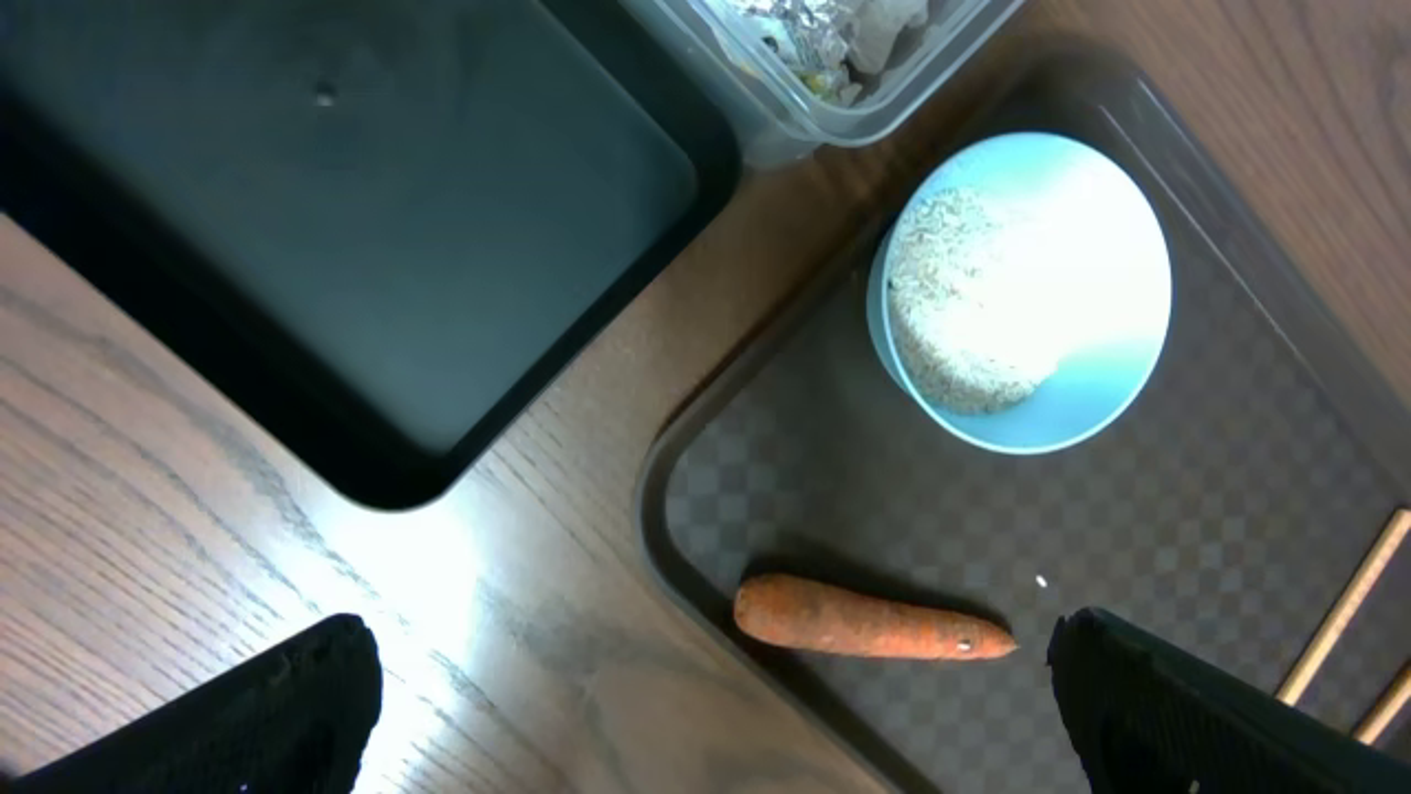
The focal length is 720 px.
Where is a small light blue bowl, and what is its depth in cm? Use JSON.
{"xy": [1017, 166], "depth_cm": 28.1}
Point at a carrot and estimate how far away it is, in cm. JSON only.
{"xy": [805, 616], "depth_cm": 28.1}
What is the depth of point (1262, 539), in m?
0.35
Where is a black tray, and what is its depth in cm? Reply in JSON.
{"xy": [1198, 521], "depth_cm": 34.1}
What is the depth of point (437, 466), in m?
0.28
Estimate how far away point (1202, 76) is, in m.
0.33
